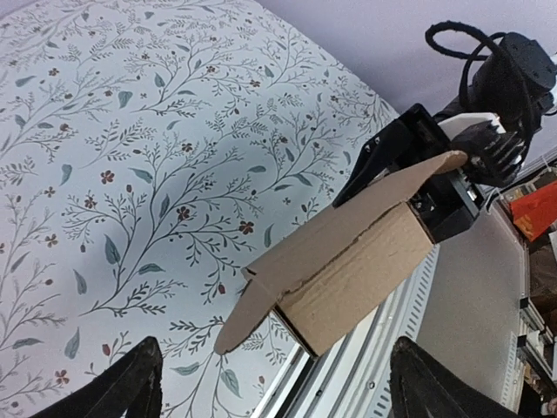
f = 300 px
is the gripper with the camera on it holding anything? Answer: no, the dark fingertips at the bottom edge are apart with nothing gripped between them.
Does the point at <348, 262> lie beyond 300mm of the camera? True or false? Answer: false
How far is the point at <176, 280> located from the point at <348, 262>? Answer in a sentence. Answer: The point at <176, 280> and the point at <348, 262> sit about 187mm from each other.
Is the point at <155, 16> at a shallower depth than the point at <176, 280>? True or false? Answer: false
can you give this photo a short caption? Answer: robot arms over a floral tablecloth
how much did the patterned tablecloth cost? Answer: i can't tell what it cost from a photo.
